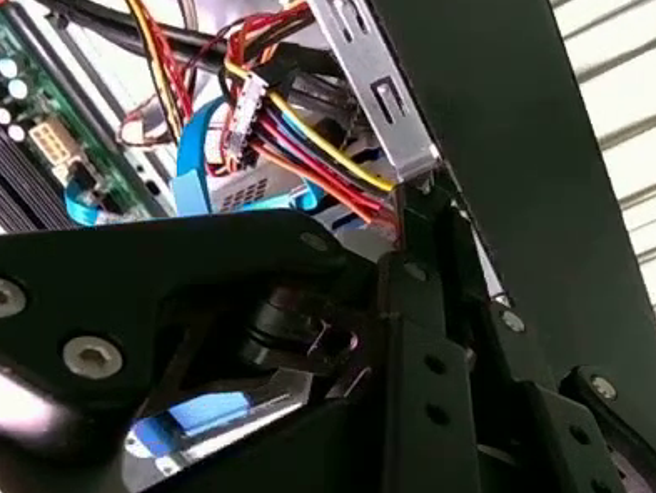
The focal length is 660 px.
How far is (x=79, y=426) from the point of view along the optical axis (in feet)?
0.234

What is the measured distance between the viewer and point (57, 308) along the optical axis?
3.08 inches

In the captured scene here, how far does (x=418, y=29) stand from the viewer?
150mm

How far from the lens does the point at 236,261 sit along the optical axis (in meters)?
0.102

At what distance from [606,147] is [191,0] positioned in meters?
0.219

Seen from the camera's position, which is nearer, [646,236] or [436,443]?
[436,443]

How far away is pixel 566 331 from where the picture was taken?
18.9cm

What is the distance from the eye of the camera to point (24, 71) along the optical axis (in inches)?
12.28

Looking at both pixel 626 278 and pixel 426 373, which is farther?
pixel 626 278

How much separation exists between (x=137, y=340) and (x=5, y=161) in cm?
28.5

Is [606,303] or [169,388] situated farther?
[606,303]

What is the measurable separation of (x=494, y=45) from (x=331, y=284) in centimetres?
7.3

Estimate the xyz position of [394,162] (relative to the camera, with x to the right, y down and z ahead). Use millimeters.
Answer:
(17, -21, 170)

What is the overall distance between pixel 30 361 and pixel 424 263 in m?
0.076

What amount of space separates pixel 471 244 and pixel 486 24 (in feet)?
0.163

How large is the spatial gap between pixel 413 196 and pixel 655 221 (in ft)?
0.876

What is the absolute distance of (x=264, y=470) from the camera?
0.244 feet

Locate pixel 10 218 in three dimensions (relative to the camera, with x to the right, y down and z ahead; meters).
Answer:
(-0.159, -0.014, 0.344)

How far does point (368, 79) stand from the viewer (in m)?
0.159

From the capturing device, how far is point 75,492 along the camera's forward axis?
74 millimetres

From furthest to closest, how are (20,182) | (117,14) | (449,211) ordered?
(20,182)
(117,14)
(449,211)

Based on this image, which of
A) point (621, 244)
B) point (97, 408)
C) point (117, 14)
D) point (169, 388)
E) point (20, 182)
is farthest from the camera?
point (20, 182)

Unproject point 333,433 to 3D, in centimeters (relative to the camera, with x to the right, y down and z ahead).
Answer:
(0.1, 2.4, 8.4)
